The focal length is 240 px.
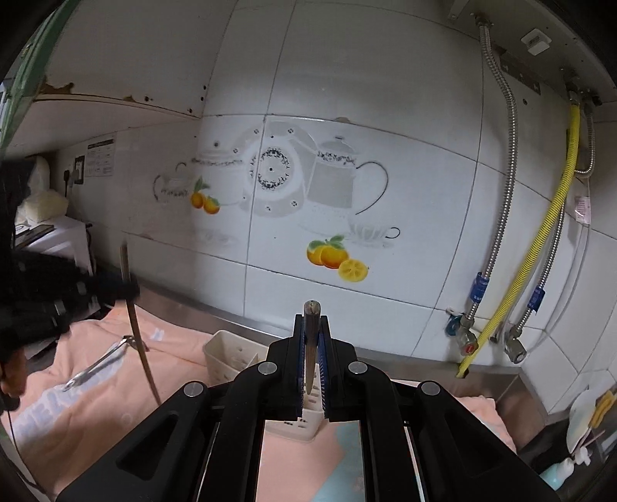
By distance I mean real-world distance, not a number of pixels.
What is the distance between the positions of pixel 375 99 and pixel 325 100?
2.86 inches

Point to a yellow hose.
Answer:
(540, 247)

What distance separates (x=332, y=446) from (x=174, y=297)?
1.368 feet

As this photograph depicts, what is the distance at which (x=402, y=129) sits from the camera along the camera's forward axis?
10.90 inches

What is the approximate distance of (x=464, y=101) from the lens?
0.772ft

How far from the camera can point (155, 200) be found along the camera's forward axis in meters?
0.39

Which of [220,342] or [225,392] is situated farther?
[220,342]

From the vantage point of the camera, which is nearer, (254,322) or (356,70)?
(356,70)

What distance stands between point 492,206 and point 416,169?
14.0 cm

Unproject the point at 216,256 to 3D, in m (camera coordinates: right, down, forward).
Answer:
(-0.163, -0.010, 0.405)

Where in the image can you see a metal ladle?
(85,371)

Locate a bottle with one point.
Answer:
(563,469)

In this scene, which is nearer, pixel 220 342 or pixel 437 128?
pixel 437 128

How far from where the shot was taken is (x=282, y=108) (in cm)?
29.8

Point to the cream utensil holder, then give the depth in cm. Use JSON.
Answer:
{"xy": [231, 353], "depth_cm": 35.1}

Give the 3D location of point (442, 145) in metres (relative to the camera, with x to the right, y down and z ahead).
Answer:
(0.194, -0.167, 0.270)

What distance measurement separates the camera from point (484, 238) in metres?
0.30

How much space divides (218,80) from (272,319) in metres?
0.44

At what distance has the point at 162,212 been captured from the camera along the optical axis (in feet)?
1.30

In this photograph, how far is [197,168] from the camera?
35.4 cm

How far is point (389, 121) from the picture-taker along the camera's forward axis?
0.908 feet
